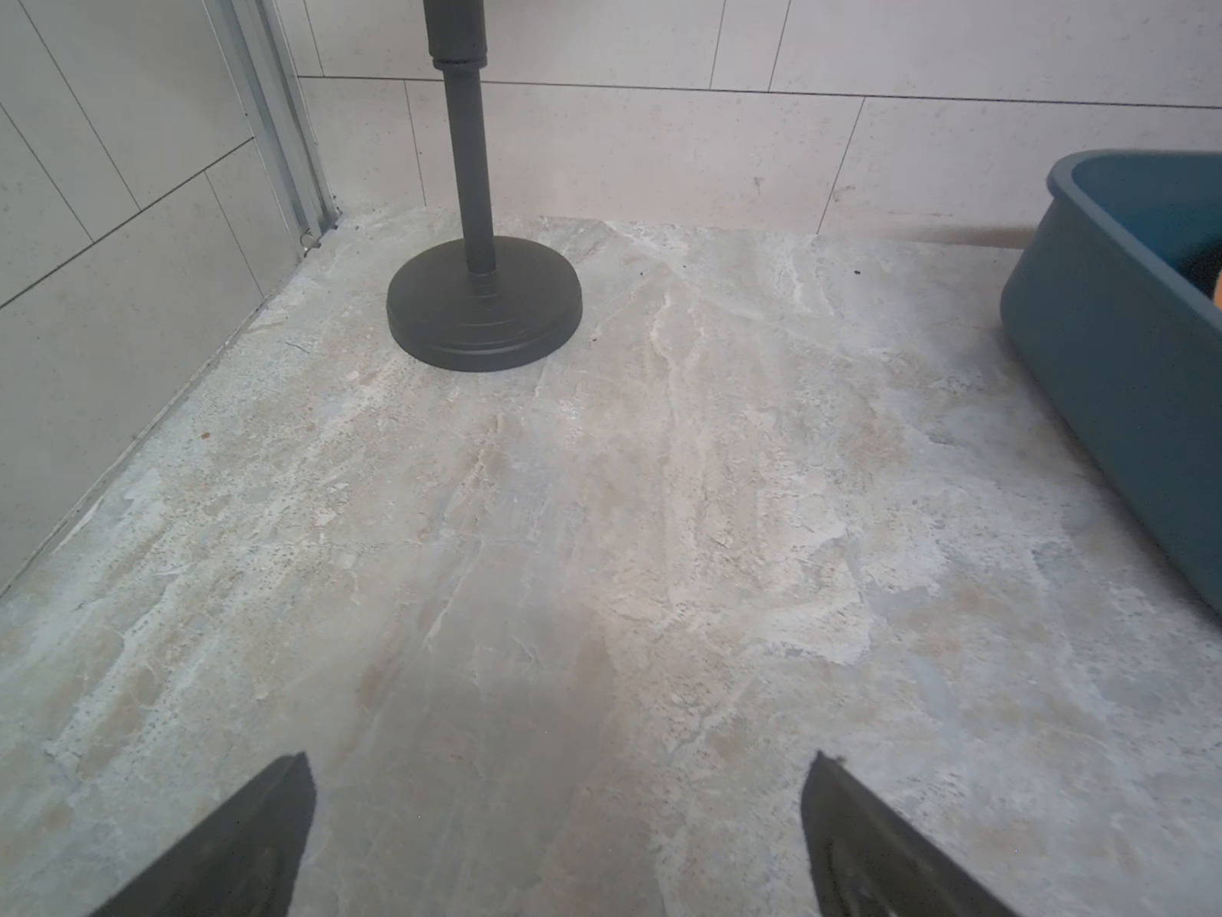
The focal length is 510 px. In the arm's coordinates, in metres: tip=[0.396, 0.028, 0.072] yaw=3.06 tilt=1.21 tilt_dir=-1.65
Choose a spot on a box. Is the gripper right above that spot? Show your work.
Box: at (1151, 413)
Spot straight below the gripper: (565, 827)
Offset right in the image ≈ 0.214 m
Offset up in the image ≈ 0.113 m
Image right, in the arm's axes = (cos(yaw), sin(yaw)) = (cos(3.06), sin(3.06)) = (-0.997, 0.082)
Image up, in the arm's axes = (-sin(yaw), cos(yaw)) = (-0.082, -0.997)
Move = offset right · image right + offset up · image up = 0.214 · (-0.997, 0.082) + 0.113 · (-0.082, -0.997) = (-0.223, -0.095) m
New position = tip + move = (0.396, 0.028) + (-0.223, -0.095) = (0.173, -0.067) m
Length of the move = √((-0.223)² + (-0.095)²) = 0.242 m
Lined up (within 0.02 m)? 0.242 ≥ 0.02, so no
